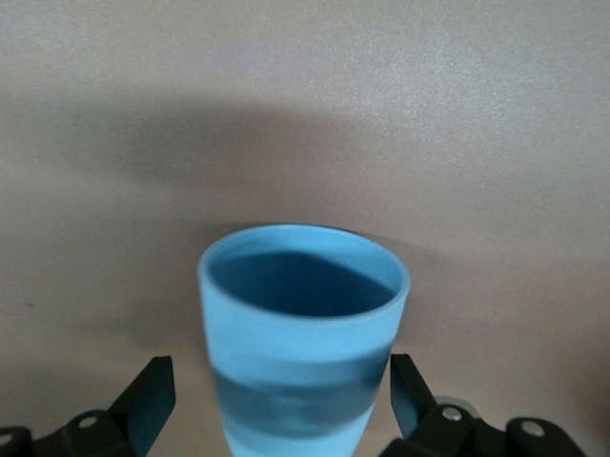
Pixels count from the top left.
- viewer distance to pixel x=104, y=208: 16.7 centimeters
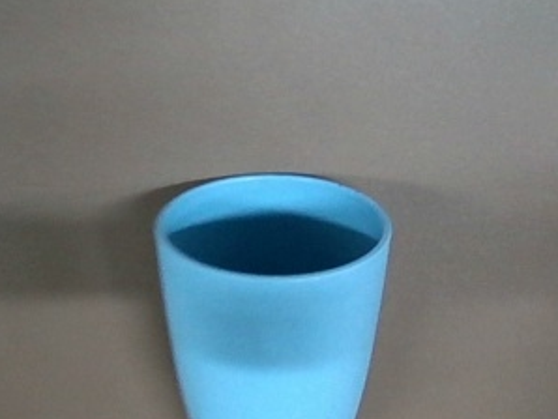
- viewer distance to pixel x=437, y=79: 26.9 centimeters
